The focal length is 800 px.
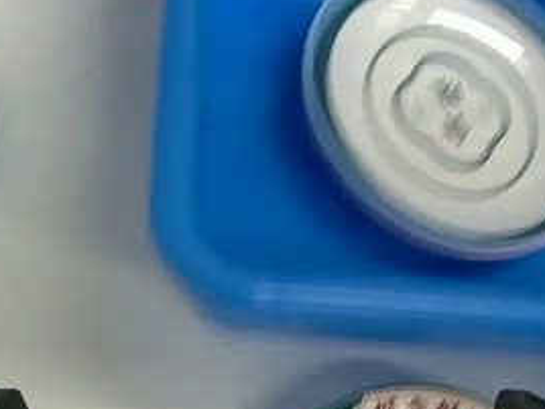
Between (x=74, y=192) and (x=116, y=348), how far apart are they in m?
0.094

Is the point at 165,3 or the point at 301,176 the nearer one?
the point at 165,3

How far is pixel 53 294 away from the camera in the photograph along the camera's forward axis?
0.419m

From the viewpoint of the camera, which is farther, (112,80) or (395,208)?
(112,80)

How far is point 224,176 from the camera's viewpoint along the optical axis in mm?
473

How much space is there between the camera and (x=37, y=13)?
50.3 cm

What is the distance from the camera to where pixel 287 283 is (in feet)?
1.015

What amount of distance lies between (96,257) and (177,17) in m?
0.140

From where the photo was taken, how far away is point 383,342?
442 mm

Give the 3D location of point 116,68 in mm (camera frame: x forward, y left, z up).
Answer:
(496, 93, 80)

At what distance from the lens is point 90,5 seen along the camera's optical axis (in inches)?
20.27

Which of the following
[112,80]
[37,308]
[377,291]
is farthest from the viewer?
[112,80]

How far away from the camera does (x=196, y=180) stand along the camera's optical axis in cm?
33.6

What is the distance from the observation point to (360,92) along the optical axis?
0.498 metres

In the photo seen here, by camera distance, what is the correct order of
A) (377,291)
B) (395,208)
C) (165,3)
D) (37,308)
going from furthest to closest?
(395,208), (37,308), (165,3), (377,291)

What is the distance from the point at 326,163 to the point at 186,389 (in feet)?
0.494

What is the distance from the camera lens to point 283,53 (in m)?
0.525

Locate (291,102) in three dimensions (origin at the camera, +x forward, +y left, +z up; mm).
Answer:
(509, -12, 62)

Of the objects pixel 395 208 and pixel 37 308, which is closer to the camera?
pixel 37 308

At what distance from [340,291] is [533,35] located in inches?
11.75

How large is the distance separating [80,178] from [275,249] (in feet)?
0.381

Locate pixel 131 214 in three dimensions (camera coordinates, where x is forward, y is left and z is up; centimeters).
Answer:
(45.0, 7.8, -0.7)

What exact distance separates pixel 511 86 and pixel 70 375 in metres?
0.335
